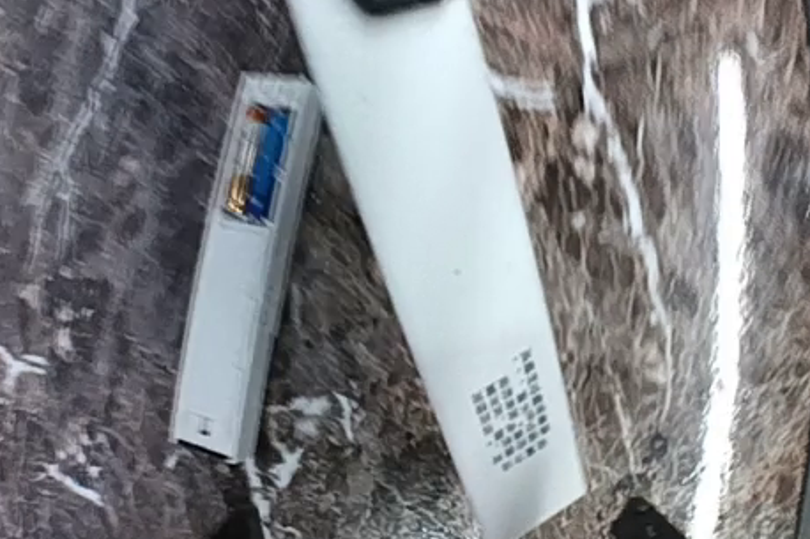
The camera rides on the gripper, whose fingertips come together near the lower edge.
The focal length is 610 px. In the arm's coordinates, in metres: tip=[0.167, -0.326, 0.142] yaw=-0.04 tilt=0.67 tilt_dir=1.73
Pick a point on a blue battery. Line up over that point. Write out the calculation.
Blue battery: pixel (276, 119)
Where the gripper would land: (462, 501)
Offset right in the image ≈ -0.078 m
Offset up in the image ≈ 0.122 m
Image right, in the arm's axes = (cos(yaw), sin(yaw)) = (cos(-0.04), sin(-0.04)) = (0.999, -0.040)
Image up, in the arm's axes = (-sin(yaw), cos(yaw)) = (0.040, 0.999)
Move = offset right × image right + offset up × image up = -0.078 × (0.999, -0.040) + 0.122 × (0.040, 0.999) = (-0.073, 0.125) m
New position = tip + move = (0.167, -0.326) + (-0.073, 0.125) = (0.094, -0.201) m
Length of the move = √((-0.073)² + 0.125²) = 0.145 m
Already lined up (within 0.02 m)? 0.145 ≥ 0.02, so no
